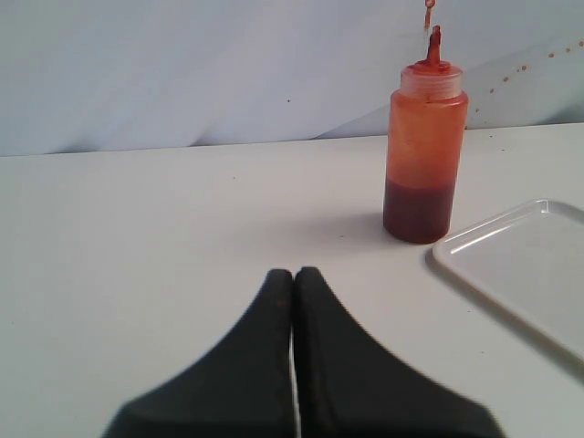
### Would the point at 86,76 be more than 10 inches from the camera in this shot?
Yes.

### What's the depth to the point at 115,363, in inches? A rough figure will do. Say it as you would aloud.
Fourteen inches.

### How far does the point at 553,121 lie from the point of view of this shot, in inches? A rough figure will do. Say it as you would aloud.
Twenty-nine inches.

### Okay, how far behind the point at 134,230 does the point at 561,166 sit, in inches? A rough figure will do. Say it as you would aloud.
Four inches.

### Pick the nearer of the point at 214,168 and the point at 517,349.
The point at 517,349.

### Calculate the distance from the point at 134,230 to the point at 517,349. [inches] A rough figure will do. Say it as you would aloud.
Fifteen inches.

